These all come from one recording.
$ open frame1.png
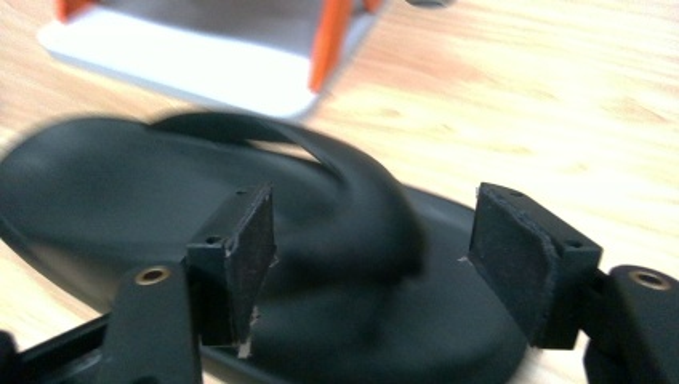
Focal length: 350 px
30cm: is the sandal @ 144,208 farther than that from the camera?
no
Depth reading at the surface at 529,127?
approx. 22.9cm
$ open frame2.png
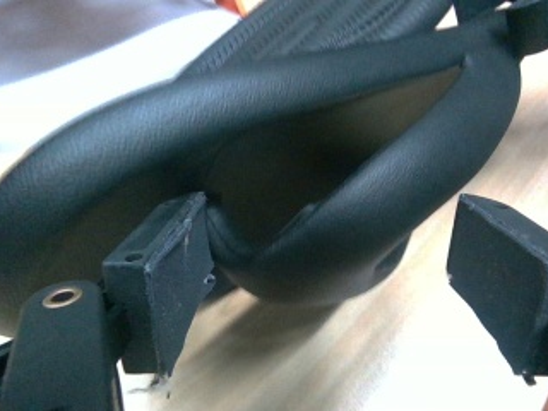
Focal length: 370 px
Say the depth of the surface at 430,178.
approx. 10.6cm
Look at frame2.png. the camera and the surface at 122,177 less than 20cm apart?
yes
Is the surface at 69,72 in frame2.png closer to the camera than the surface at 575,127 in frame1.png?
no
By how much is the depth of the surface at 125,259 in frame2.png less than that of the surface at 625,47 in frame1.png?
20.5cm
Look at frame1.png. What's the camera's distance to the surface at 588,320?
approx. 6.7cm
